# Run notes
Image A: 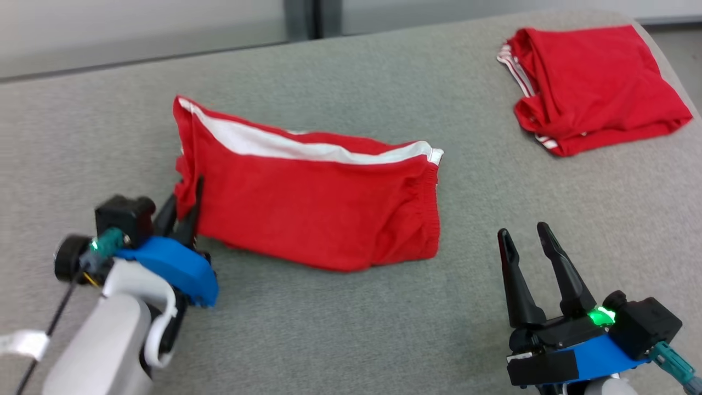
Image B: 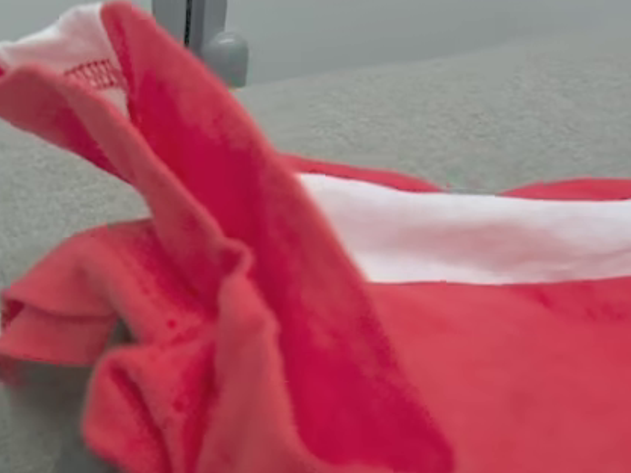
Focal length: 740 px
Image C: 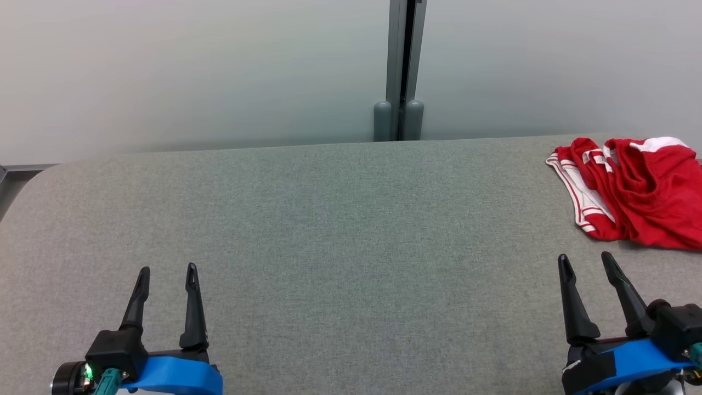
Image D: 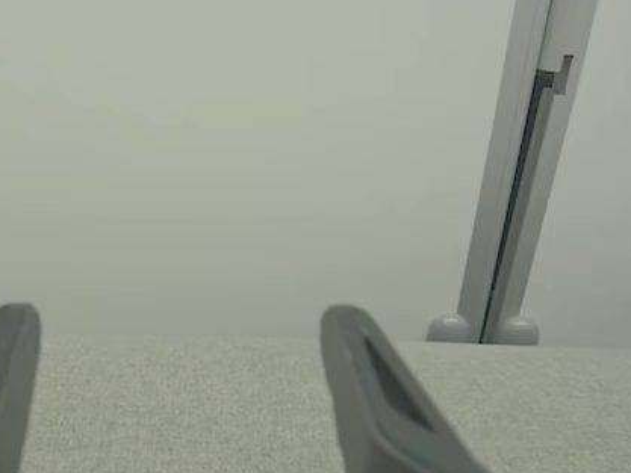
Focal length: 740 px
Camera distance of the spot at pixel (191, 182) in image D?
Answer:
0.716 meters
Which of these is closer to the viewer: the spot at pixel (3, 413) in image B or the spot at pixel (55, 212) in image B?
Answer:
the spot at pixel (3, 413) in image B
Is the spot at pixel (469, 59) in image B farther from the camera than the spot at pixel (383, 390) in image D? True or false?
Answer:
true
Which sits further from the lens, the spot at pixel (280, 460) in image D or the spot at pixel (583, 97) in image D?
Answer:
the spot at pixel (583, 97) in image D
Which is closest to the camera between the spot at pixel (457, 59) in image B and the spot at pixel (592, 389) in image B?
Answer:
the spot at pixel (592, 389) in image B
